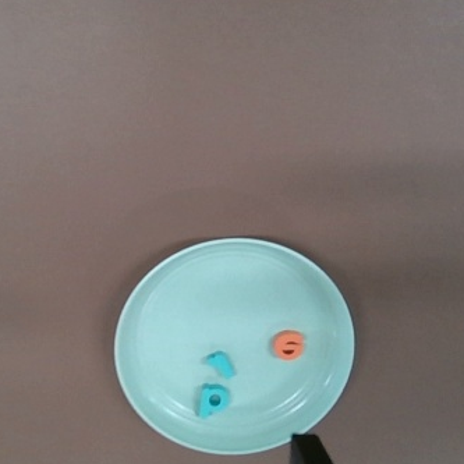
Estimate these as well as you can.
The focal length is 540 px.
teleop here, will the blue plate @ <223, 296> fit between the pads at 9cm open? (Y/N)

N

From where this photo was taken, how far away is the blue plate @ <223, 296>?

About 17.9in

